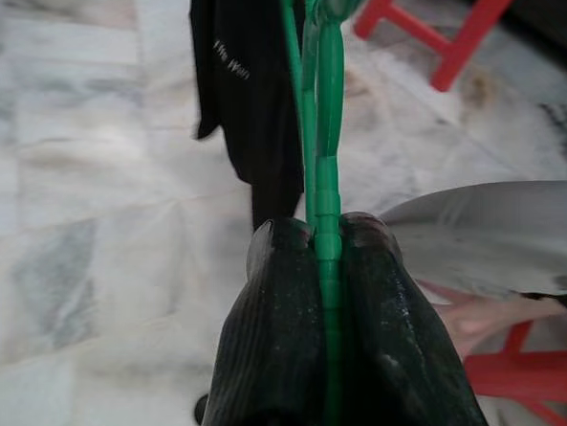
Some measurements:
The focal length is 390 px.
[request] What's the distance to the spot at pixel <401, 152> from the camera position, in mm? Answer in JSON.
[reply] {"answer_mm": 1004}
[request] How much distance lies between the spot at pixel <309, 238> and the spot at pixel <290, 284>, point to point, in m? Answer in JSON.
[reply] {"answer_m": 0.017}
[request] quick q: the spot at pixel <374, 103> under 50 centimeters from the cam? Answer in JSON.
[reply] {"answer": false}
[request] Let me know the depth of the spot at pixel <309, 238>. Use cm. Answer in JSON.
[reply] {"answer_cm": 7.9}
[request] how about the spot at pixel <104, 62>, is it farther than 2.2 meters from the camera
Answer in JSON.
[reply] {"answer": false}
